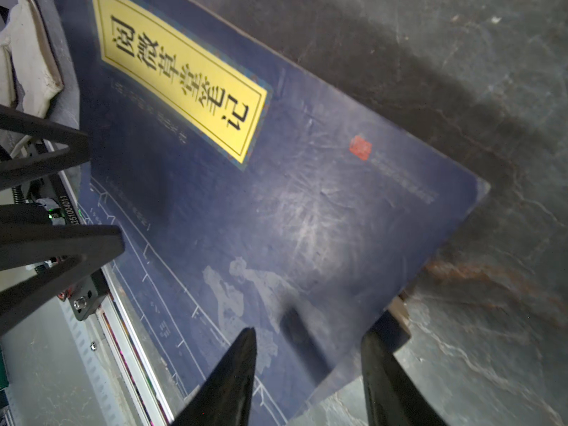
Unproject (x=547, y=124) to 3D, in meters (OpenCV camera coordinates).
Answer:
(0.099, -0.031, 0.079)

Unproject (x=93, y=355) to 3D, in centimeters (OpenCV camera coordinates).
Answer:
(-22.0, 15.5, 30.8)

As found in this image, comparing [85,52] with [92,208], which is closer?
[85,52]

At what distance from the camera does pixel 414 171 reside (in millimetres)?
69

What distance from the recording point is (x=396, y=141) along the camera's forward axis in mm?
70

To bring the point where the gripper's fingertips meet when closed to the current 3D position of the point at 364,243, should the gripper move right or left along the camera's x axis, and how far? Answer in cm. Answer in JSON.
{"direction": "right", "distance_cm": 2.0}

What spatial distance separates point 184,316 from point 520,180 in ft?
0.598

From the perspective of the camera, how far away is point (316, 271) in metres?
0.094

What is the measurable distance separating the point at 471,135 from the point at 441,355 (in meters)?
0.095

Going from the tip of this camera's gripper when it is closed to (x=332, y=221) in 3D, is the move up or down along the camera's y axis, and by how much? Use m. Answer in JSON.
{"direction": "up", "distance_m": 0.045}

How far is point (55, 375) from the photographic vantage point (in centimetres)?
37.8

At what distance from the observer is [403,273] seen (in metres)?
0.076

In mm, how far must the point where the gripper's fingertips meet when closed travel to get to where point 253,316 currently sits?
32

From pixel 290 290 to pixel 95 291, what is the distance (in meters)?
0.265

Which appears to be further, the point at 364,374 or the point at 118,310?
the point at 118,310

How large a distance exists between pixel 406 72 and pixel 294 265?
0.095m

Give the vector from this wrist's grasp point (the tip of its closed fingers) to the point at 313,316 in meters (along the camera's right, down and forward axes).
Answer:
(0.004, -0.008, 0.002)

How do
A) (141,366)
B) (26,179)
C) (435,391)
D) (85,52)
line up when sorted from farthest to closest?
1. (141,366)
2. (26,179)
3. (85,52)
4. (435,391)

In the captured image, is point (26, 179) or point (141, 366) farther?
point (141, 366)

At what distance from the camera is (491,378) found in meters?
0.099

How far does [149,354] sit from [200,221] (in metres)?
0.194

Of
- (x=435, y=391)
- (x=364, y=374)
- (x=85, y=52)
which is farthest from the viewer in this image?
(x=85, y=52)

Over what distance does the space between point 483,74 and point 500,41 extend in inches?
0.46

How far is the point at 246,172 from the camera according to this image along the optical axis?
105 millimetres

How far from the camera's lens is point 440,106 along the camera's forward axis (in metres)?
0.097

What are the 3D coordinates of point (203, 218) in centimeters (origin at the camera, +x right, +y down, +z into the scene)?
(-4.0, 0.3, 12.6)

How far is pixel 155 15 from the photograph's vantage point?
0.107 metres
